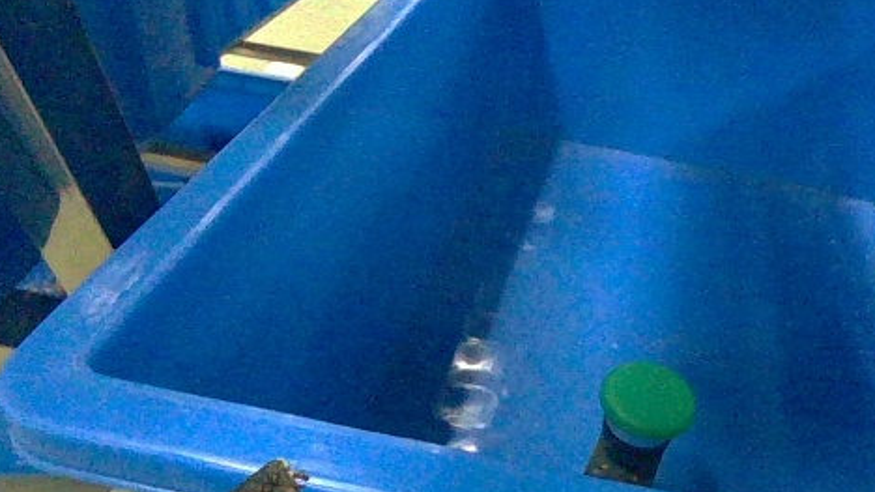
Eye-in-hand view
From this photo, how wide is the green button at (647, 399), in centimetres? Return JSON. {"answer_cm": 3.8}
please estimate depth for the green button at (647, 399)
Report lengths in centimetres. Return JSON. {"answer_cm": 29.6}
